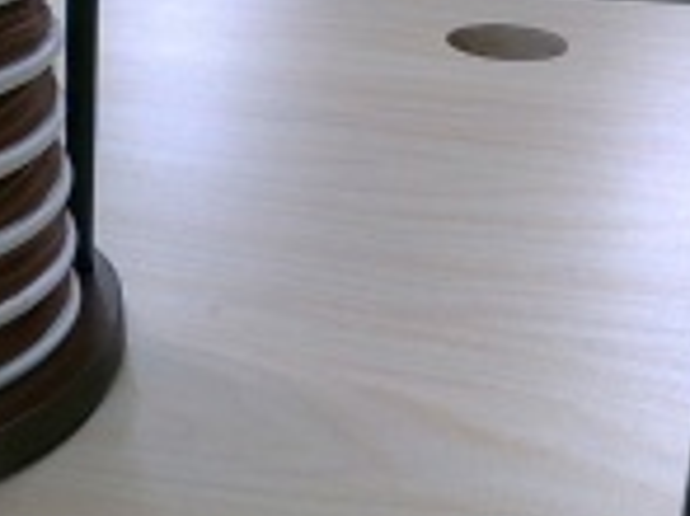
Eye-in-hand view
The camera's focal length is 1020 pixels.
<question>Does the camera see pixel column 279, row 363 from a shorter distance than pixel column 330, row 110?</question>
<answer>yes</answer>
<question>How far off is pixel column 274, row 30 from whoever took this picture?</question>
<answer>Depth: 445 mm.</answer>
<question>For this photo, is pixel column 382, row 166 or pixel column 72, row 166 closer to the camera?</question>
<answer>Looks like pixel column 72, row 166.</answer>
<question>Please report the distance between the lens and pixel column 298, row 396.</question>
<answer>Roughly 218 mm.</answer>
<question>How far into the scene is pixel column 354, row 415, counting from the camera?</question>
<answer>Looks like 214 mm.</answer>
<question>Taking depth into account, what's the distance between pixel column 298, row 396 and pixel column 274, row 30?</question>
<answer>~261 mm</answer>
